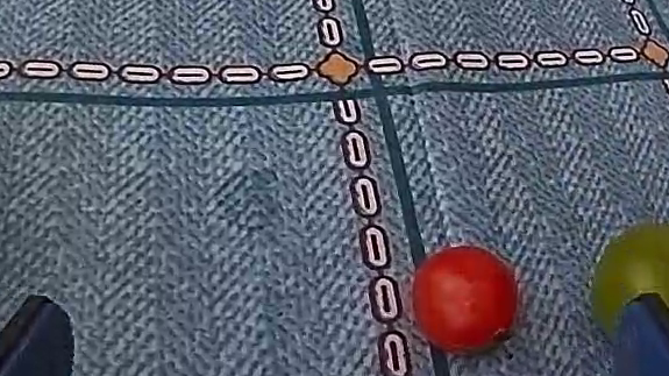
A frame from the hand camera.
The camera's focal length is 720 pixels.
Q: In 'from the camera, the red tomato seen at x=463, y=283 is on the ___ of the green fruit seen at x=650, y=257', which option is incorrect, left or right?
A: Right.
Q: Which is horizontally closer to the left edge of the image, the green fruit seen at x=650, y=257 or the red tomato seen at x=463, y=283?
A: The red tomato.
